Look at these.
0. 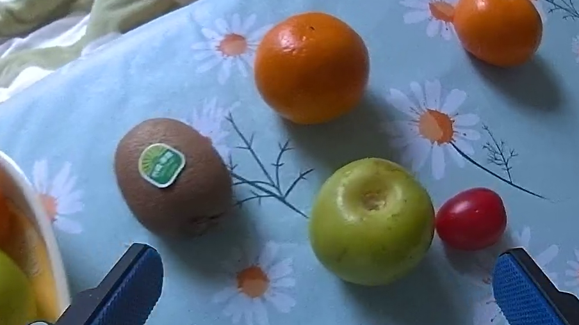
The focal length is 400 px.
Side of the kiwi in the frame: left.
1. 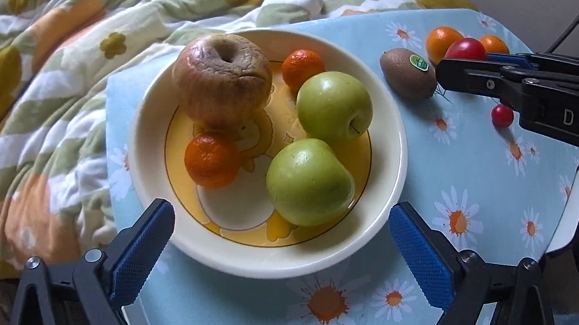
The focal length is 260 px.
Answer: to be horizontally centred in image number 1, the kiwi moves left.
